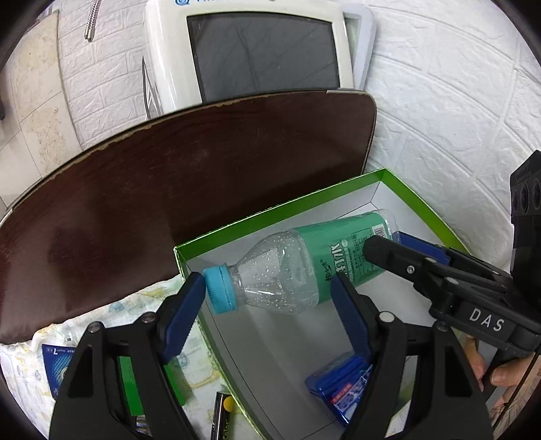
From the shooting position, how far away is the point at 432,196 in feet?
0.644

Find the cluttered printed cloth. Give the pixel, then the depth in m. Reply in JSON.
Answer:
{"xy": [128, 309], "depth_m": 0.171}

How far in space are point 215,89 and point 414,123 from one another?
218mm

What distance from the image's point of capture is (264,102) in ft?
0.417

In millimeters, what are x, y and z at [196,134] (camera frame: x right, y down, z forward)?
(-48, -56, 118)

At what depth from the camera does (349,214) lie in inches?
10.93

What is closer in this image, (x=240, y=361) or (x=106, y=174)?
(x=106, y=174)

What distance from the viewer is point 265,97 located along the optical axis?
125 mm

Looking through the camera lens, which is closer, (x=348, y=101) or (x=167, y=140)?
(x=167, y=140)

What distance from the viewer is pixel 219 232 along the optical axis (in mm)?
172

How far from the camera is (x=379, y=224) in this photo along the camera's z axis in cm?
13.8

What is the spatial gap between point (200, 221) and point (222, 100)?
0.100m

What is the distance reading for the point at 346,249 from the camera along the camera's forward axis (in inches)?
4.74

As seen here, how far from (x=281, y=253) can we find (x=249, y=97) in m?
0.102

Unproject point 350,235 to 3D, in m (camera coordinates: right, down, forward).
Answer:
(0.051, 0.009, 0.126)

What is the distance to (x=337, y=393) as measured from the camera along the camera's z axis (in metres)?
0.100

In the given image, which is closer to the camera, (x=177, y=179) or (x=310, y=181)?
(x=177, y=179)

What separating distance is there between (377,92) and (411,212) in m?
0.163
